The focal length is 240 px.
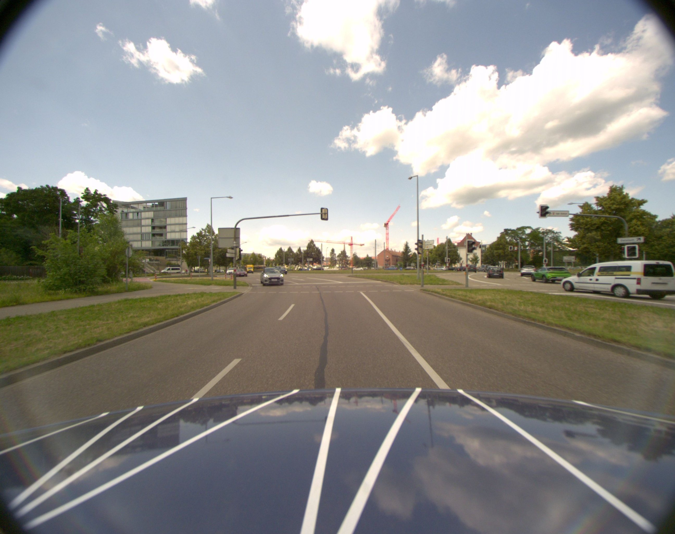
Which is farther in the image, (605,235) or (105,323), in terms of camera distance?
(605,235)

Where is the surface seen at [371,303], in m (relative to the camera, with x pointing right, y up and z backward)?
(1.45, -1.48, -10.43)

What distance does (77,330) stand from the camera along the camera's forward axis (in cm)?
622

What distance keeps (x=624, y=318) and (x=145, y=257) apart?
27191 mm

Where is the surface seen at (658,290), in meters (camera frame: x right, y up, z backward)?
(13.14, -0.85, -9.75)

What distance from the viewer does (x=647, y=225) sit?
23847mm

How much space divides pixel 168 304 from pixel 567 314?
1438 centimetres

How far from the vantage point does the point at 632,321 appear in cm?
598

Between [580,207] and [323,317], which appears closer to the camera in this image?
[323,317]

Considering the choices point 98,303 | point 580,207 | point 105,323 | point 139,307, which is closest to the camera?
point 105,323

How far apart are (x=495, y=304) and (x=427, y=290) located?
6640mm

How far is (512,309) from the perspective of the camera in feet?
23.9

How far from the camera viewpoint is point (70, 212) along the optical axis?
39.4 metres

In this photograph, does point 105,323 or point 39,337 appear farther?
point 105,323

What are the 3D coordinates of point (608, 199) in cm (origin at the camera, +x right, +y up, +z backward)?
(2952, 765, -2596)

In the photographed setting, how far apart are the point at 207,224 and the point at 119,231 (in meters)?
47.5

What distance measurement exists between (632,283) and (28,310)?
983 inches

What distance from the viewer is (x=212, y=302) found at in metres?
11.2

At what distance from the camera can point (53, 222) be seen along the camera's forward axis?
37.7 m

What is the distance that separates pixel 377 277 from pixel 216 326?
21090 millimetres

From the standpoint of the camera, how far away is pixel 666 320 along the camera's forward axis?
19.5 ft

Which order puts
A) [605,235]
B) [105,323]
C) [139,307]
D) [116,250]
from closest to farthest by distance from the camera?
[105,323] → [139,307] → [116,250] → [605,235]

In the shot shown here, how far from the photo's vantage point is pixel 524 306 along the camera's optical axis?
8.14 m
